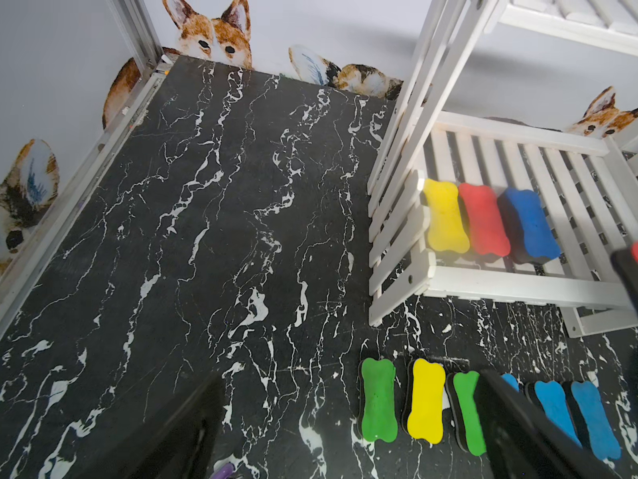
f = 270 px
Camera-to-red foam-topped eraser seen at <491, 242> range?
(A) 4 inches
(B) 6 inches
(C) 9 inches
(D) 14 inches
C
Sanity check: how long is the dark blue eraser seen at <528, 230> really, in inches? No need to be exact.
3 inches
